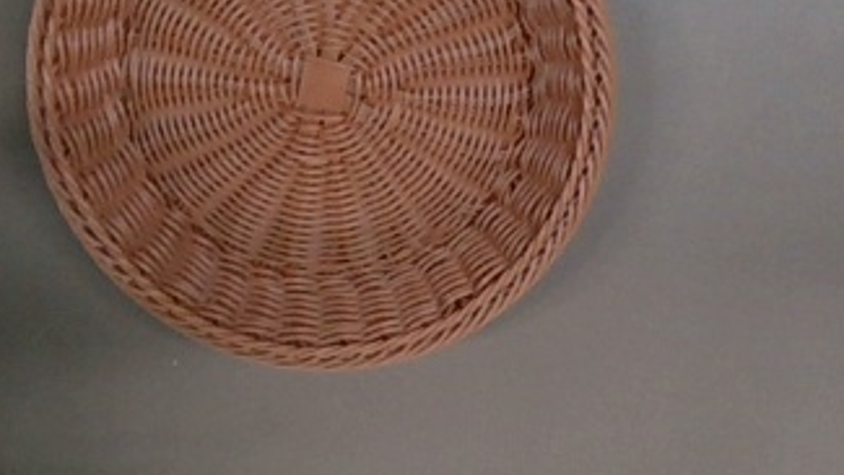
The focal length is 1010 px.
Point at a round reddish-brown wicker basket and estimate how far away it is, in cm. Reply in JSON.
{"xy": [323, 73], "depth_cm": 54.0}
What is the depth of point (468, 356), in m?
0.603
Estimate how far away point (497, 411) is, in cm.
61.4
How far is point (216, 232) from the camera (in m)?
0.563
